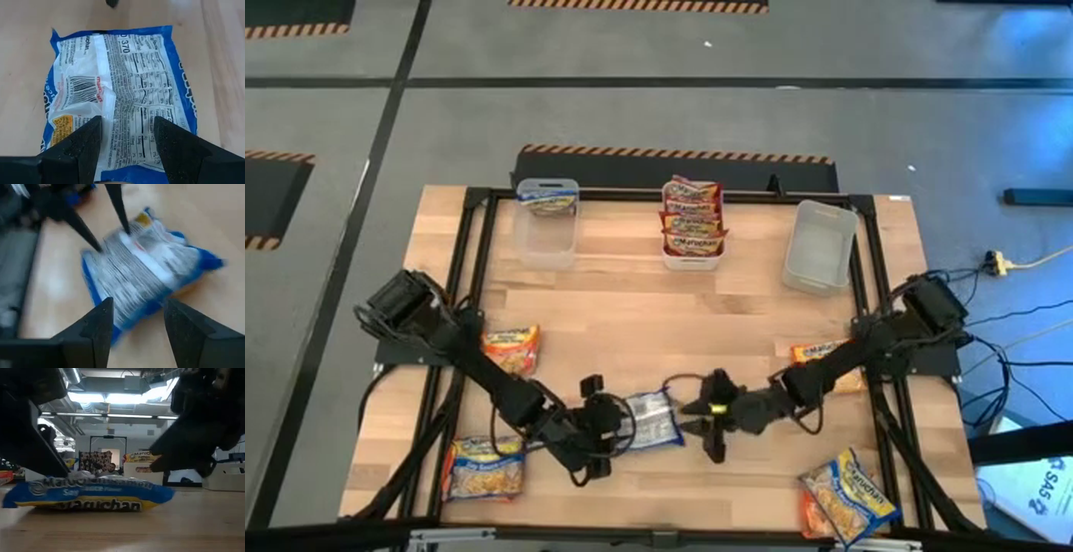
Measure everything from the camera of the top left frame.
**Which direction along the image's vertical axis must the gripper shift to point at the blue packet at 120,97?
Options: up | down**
up

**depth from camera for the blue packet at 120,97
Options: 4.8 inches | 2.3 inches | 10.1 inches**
4.8 inches

